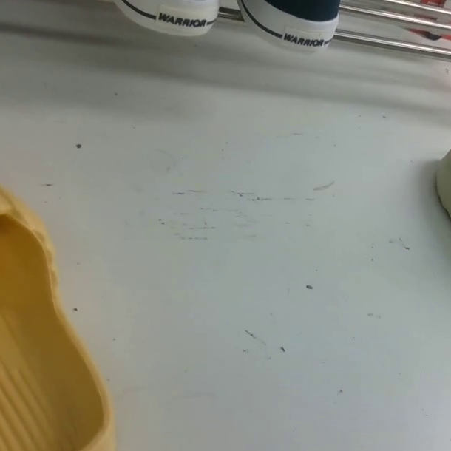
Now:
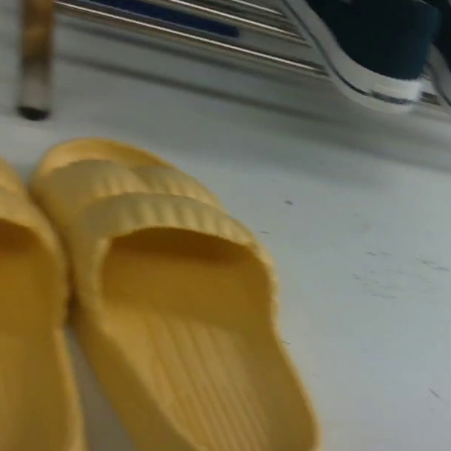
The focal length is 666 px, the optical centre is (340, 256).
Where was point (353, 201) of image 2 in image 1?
[156, 136]
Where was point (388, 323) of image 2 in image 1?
[199, 268]
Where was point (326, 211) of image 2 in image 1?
[124, 152]
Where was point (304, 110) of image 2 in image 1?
[95, 35]
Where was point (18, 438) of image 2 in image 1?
out of view
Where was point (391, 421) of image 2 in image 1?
[203, 373]
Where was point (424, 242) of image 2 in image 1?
[239, 173]
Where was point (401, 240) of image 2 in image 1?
[212, 174]
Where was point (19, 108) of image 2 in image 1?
out of view
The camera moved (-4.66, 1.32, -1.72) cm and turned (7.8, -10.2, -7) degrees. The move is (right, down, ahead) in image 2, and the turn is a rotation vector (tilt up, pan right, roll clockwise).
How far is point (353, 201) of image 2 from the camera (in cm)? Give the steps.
Same point in image 1: (156, 136)
Lens distortion: small
With the camera's turn undone = (156, 136) rotated by (-7.8, 10.2, 7) degrees = (290, 217)
Shift in x = 290 - 353 = -63 px
Pixels from centre = 290 - 340 = -50 px
Depth = (focal length · move right - pixels from centre · move ahead) / shift = (666 · (-4.66) - (-50) · (-1.72)) / (-63) = (-3103.56 - 86) / (-63) = -3189.56 / (-63) = 50.6 cm
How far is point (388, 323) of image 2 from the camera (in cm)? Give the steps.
Same point in image 1: (199, 268)
Lens distortion: small
With the camera's turn undone = (199, 268) rotated by (-7.8, 10.2, 7) degrees = (313, 348)
Shift in x = 313 - 388 = -75 px
Pixels from centre = 313 - 340 = -27 px
Depth = (focal length · move right - pixels from centre · move ahead) / shift = (666 · (-4.66) - (-27) · (-1.72)) / (-75) = (-3103.56 - 46.44) / (-75) = -3150 / (-75) = 42.0 cm
